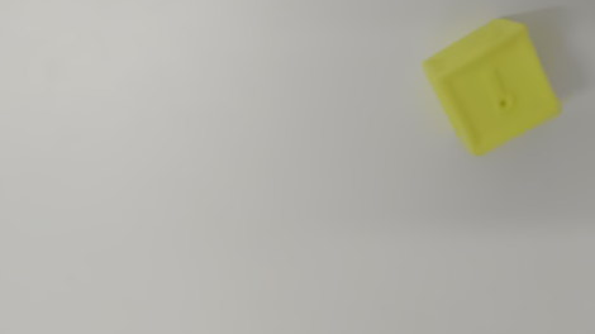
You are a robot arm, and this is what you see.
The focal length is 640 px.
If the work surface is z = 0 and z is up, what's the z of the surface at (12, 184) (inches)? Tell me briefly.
Its height is 0.0 inches.
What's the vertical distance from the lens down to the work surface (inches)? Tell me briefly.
It's 15.9 inches up.
